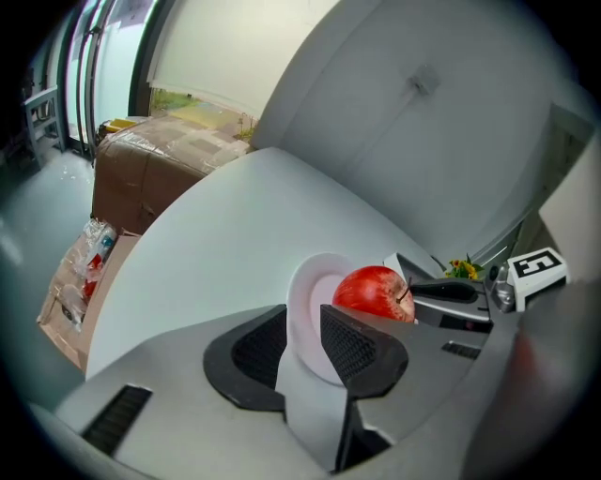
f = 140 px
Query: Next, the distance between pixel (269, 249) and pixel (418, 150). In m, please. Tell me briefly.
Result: Estimated: 0.666 metres.
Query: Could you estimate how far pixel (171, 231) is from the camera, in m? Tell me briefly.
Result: 0.105 metres, roughly.
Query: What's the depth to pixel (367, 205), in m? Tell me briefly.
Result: Maybe 0.485 metres.
